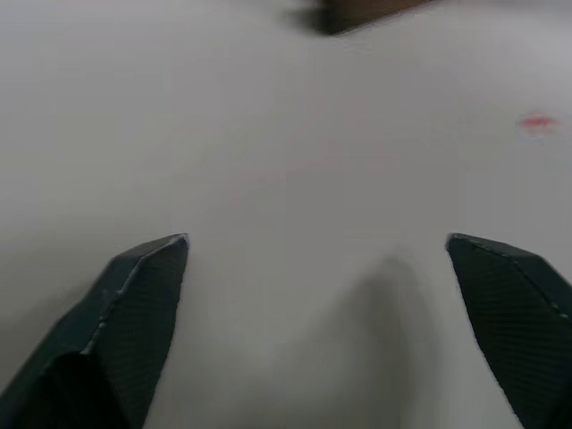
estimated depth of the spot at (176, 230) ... 10 cm.
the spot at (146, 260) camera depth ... 7 cm.
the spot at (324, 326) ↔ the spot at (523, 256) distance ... 5 cm.
